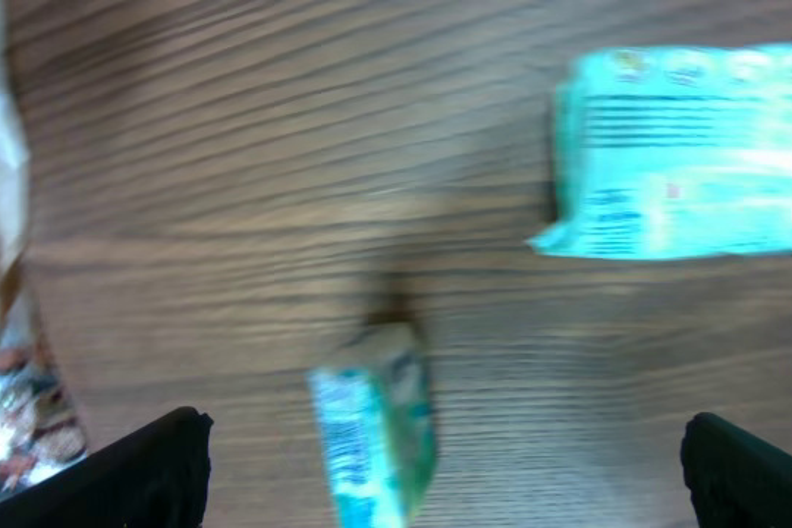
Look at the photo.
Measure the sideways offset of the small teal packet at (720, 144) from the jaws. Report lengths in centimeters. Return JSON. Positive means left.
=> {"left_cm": -9.1}
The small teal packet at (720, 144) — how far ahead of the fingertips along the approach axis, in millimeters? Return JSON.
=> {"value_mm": 95}
